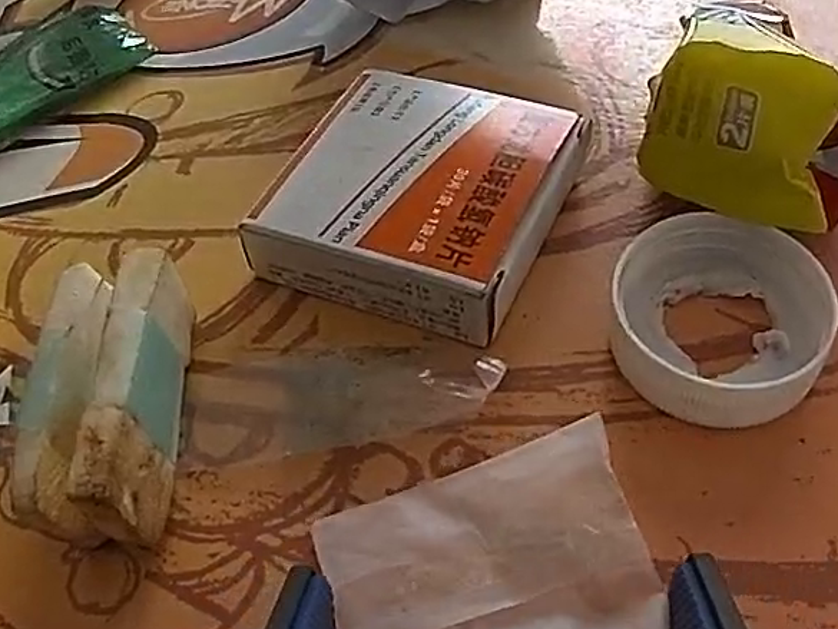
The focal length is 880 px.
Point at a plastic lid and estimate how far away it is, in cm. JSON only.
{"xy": [691, 255], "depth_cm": 16.0}
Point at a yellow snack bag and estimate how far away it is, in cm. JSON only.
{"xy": [745, 106], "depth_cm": 15.1}
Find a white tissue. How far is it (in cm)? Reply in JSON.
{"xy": [499, 598], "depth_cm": 12.3}
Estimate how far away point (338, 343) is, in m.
0.158
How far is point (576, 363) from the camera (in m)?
0.154
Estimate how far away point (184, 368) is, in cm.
14.8
